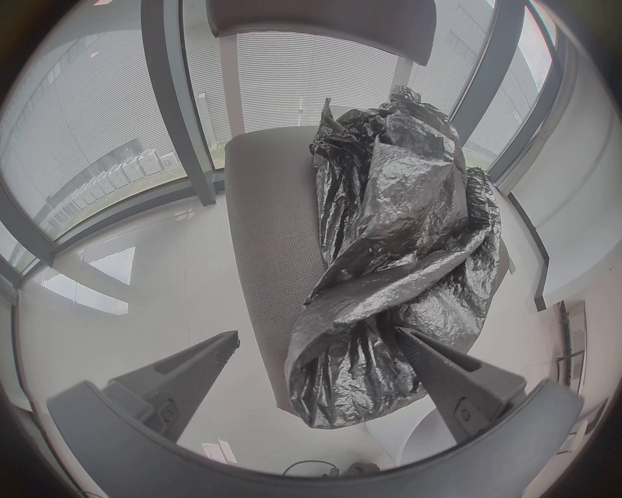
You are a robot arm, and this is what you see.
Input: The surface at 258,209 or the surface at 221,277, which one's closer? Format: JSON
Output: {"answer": "surface at 258,209"}
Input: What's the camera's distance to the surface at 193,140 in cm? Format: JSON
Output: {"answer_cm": 44.2}
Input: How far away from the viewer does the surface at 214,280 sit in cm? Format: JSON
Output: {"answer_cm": 53.4}
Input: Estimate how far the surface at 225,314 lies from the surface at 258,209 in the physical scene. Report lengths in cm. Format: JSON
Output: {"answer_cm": 48.3}
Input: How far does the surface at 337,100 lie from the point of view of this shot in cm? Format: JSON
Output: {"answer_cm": 57.9}
